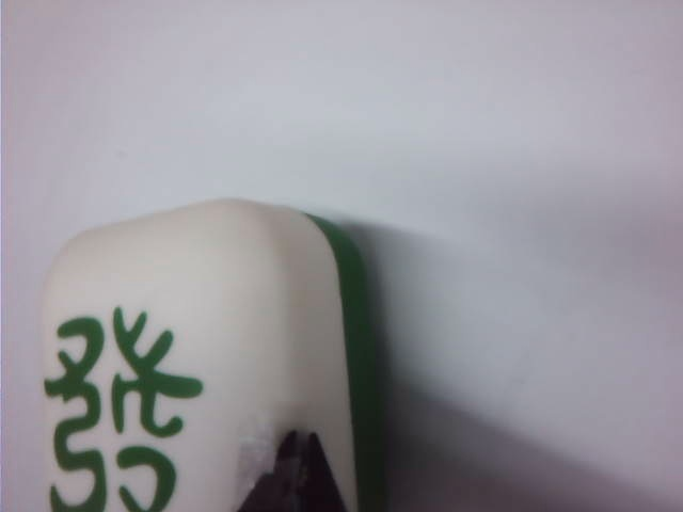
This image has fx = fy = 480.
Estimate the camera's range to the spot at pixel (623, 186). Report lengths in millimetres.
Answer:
117
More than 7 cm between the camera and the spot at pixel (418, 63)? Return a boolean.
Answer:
True
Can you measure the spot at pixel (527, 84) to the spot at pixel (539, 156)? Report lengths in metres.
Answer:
0.020
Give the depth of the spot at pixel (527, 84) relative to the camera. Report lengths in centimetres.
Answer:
12.9
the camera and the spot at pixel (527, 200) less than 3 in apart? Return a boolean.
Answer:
False
